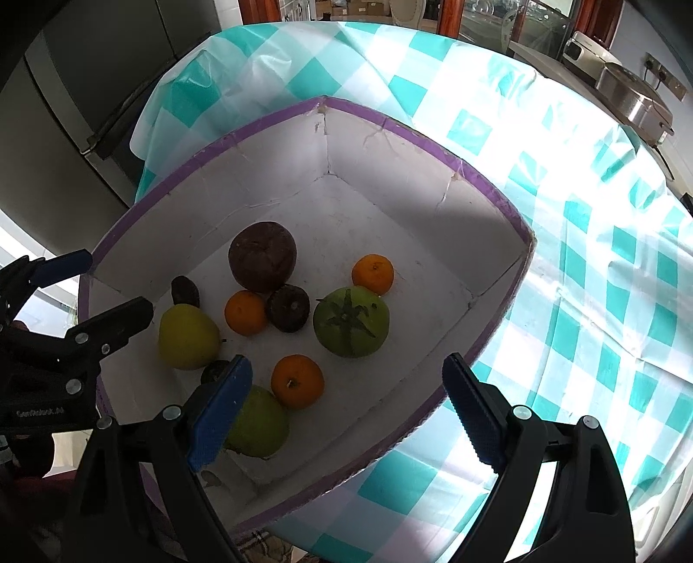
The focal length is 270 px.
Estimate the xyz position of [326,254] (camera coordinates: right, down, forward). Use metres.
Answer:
(-0.024, -0.035, 0.286)

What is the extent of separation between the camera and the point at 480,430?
0.236ft

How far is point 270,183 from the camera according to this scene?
28.4 cm

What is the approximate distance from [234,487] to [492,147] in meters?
0.53

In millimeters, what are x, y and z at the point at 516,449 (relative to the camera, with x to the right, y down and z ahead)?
(45, 44, 52)

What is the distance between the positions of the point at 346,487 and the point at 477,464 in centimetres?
12.8

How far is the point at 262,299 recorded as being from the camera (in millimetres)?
244

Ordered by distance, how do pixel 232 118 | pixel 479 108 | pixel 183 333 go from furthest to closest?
pixel 479 108 → pixel 232 118 → pixel 183 333

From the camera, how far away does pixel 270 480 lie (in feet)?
0.64

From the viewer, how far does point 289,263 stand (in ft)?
0.78

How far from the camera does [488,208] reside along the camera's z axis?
18.7 centimetres

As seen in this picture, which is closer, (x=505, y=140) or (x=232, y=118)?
(x=232, y=118)

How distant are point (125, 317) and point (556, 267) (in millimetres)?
433

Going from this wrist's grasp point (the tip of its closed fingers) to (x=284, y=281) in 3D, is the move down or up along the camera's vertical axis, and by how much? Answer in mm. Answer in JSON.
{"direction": "up", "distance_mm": 42}

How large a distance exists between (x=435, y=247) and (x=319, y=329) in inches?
6.04

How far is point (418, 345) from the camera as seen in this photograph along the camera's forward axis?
0.809ft

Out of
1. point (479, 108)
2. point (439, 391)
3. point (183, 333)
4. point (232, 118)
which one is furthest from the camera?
point (479, 108)

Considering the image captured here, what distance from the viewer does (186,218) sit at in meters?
0.23

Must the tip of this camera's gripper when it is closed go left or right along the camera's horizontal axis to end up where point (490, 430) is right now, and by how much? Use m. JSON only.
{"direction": "right", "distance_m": 0.043}

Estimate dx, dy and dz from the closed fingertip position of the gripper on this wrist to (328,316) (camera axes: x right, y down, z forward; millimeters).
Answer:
(-17, -14, 72)

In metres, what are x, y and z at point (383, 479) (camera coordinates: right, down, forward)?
(0.032, 0.176, 0.197)

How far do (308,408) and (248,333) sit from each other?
0.292 ft

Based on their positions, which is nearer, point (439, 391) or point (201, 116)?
point (439, 391)

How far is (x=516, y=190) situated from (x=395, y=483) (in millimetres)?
411

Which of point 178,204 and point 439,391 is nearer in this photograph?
point 439,391

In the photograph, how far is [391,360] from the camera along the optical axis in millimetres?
242

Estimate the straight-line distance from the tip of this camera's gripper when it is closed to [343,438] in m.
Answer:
0.12
